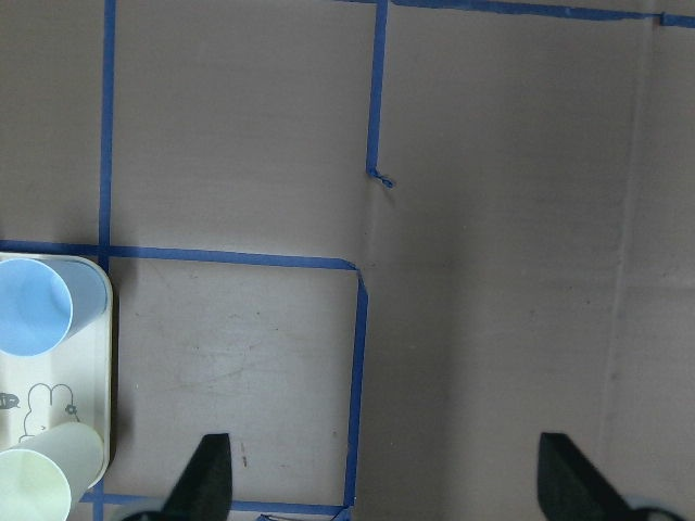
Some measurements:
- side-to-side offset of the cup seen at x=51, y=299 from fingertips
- left by 290 millimetres
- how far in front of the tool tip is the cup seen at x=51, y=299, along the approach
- 302 millimetres
